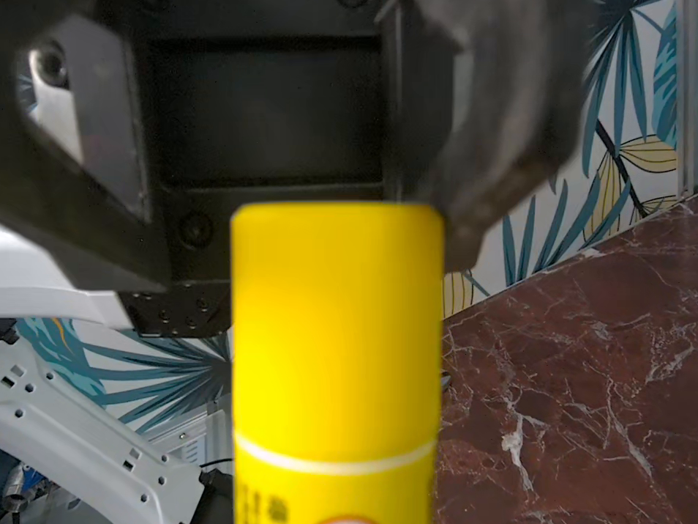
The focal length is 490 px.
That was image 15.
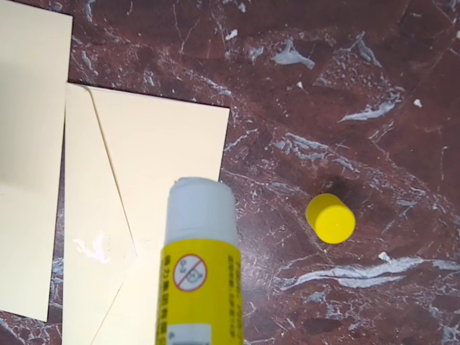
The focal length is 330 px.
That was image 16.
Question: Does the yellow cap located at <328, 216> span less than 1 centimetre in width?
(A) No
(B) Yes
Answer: A

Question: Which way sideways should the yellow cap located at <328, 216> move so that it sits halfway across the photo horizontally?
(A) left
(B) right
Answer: A

